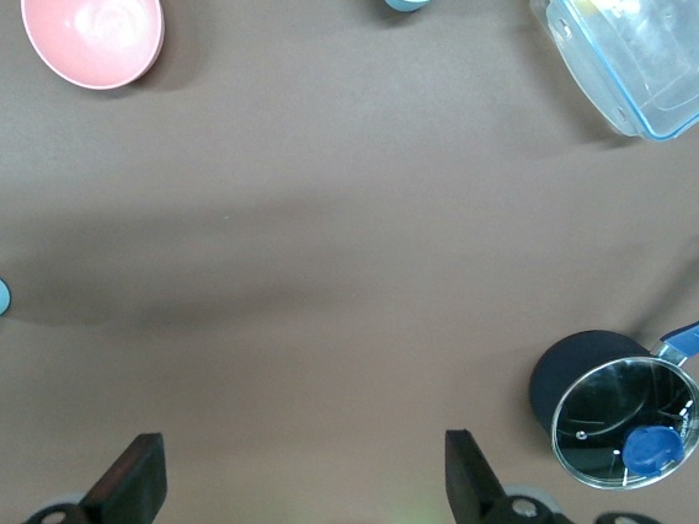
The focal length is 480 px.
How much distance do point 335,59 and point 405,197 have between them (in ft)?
0.552

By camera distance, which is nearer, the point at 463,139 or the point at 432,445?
the point at 463,139

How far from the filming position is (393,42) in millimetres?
506

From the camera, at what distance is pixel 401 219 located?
0.556m

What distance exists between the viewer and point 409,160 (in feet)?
1.767

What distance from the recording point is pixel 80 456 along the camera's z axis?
2.096ft

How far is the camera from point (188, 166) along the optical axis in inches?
21.20

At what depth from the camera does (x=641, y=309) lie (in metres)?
0.588

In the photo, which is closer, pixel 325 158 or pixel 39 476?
pixel 325 158

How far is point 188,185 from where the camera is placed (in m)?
0.544

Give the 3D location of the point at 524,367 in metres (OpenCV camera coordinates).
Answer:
(0.222, 0.134, 0.608)

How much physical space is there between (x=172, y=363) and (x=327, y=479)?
0.865 feet

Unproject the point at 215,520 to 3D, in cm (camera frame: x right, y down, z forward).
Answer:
(-19.1, 37.0, 66.9)

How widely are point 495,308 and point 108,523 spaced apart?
52.9cm

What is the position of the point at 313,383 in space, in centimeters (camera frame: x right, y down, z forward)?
(-4.7, 15.6, 61.2)

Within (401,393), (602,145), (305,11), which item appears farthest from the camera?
(401,393)

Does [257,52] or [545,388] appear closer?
[257,52]

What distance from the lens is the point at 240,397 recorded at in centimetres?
61.6

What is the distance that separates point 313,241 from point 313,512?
1.284 ft

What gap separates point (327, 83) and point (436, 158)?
145 mm

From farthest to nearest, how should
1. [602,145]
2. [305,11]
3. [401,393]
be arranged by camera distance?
1. [401,393]
2. [602,145]
3. [305,11]

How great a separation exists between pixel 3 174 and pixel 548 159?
2.051ft

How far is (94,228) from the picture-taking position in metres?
0.556
